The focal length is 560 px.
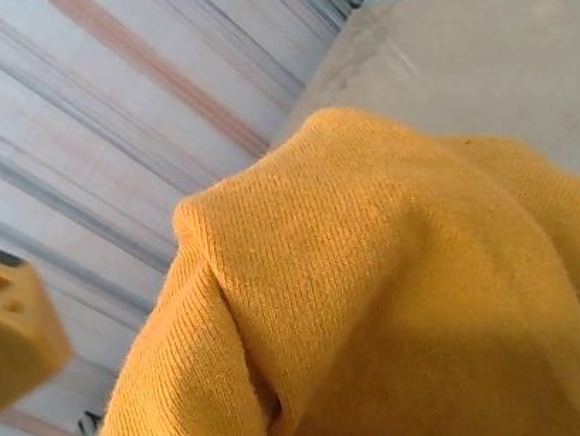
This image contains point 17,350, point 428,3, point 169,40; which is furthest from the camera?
point 169,40

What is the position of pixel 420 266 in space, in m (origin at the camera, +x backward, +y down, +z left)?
(-0.086, 0.007, -0.019)

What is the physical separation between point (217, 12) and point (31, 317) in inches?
28.38

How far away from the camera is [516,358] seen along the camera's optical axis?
3.55 inches

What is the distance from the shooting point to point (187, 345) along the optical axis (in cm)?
6.3

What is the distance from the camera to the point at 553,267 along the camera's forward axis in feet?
0.292

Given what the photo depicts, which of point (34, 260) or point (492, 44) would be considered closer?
point (492, 44)

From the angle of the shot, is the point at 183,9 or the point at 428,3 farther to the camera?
the point at 183,9

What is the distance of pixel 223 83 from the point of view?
0.816 meters

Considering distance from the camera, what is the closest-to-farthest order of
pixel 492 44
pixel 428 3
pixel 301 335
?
pixel 301 335
pixel 492 44
pixel 428 3

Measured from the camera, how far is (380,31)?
0.742 metres

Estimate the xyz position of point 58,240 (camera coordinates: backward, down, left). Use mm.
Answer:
(-730, 30, 314)

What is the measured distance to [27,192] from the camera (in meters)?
0.702

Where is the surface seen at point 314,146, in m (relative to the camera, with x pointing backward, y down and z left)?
(-0.090, -0.011, -0.004)

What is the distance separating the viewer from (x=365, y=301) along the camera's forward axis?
77 mm

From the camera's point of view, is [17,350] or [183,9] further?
[183,9]

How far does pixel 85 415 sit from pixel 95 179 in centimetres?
34.9

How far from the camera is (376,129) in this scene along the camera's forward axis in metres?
0.095

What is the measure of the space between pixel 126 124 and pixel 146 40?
0.373 ft

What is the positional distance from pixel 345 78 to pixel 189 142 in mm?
233

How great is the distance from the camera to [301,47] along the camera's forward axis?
2.841 feet
